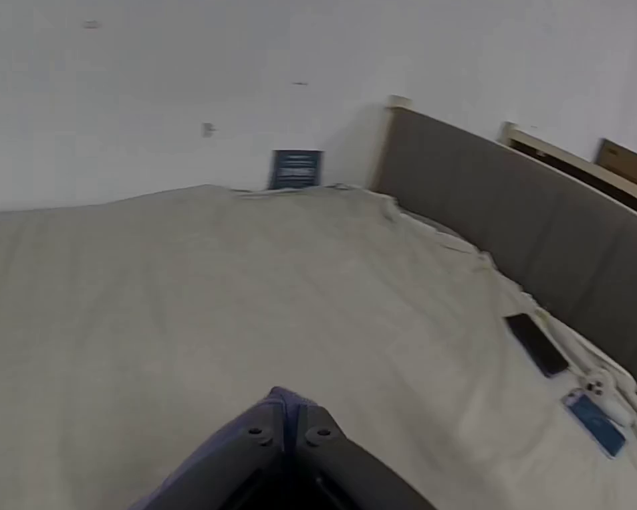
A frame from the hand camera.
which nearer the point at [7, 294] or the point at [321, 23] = the point at [7, 294]
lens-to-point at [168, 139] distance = 38.0 in
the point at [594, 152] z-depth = 94.7 in
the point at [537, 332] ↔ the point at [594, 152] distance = 101.9 in
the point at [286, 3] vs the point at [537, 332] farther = the point at [286, 3]
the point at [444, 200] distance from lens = 40.2 in
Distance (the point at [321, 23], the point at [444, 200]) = 25.1 in
